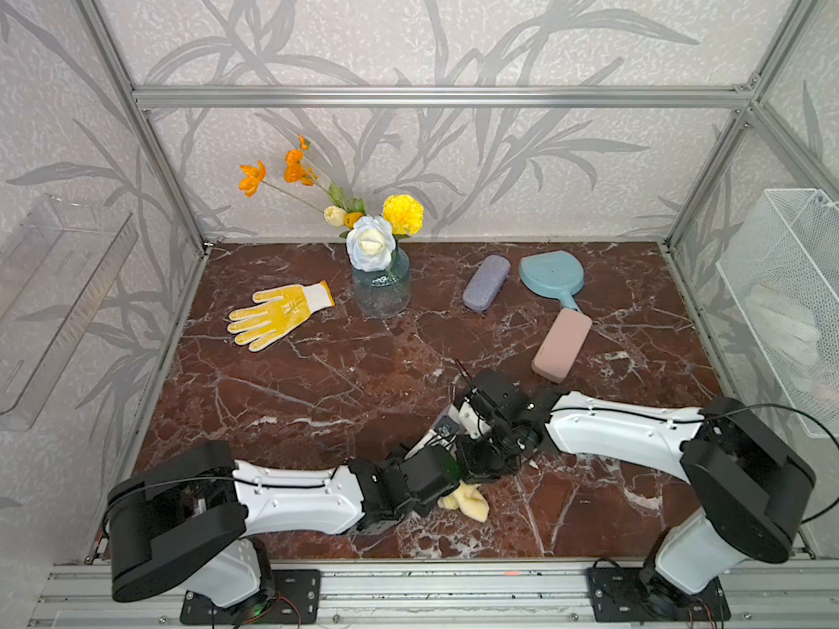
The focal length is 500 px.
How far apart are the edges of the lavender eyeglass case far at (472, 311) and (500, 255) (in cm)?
15.8
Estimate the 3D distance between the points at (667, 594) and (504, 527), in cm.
24.9
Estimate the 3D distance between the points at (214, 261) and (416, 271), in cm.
49.3
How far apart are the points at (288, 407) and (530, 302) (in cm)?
56.3
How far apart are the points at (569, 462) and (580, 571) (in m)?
0.168
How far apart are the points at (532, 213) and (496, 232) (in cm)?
10.0
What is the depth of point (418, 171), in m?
1.126
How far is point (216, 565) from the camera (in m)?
0.535
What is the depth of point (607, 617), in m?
0.732
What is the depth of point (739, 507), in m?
0.444
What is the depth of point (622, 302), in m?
1.127
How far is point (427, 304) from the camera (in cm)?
111.1
